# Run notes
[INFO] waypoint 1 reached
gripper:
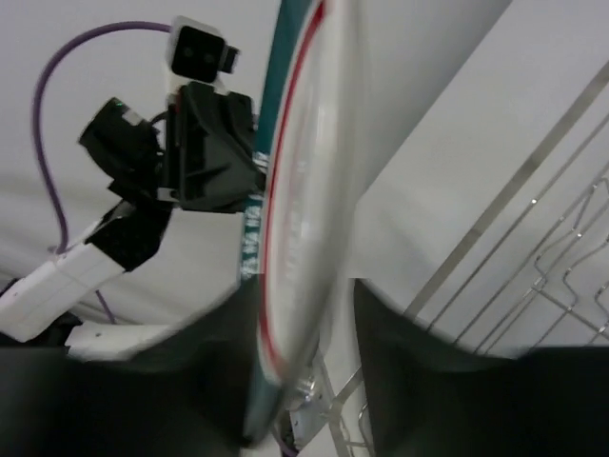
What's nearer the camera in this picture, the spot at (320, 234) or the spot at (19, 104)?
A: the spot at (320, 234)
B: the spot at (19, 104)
A
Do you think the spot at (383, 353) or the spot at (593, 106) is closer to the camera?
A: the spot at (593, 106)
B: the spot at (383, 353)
B
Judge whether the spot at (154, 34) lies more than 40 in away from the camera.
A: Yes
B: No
B
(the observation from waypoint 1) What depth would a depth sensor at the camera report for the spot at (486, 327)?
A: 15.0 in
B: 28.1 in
A
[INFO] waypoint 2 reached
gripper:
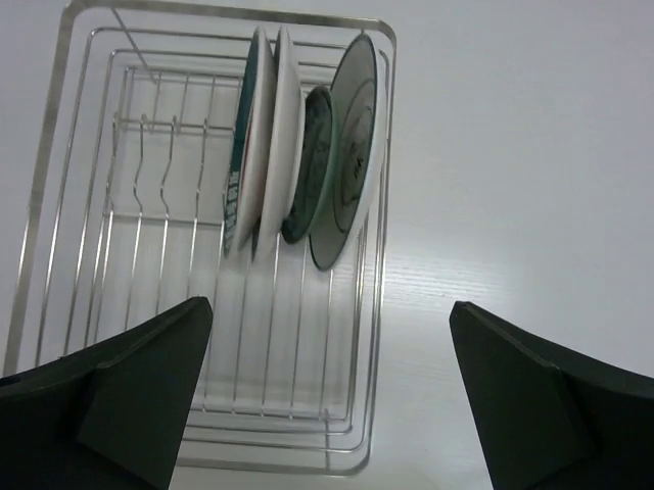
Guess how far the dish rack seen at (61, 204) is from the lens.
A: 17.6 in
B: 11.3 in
A
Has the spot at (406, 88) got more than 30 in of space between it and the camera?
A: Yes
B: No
B
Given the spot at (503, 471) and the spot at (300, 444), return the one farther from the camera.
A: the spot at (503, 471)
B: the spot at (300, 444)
B
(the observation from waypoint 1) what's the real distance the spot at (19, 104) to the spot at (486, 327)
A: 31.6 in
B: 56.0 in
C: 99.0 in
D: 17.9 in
A
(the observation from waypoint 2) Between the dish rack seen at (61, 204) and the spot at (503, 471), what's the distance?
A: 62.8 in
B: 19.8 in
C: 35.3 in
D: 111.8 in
B
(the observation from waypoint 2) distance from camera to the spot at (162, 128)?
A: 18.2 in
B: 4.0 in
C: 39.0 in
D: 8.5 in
A
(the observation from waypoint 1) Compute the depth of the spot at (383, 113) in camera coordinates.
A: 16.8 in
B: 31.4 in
B
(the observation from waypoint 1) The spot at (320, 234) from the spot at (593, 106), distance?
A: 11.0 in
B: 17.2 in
B
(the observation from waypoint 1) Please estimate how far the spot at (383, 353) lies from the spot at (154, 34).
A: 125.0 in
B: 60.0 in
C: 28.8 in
C
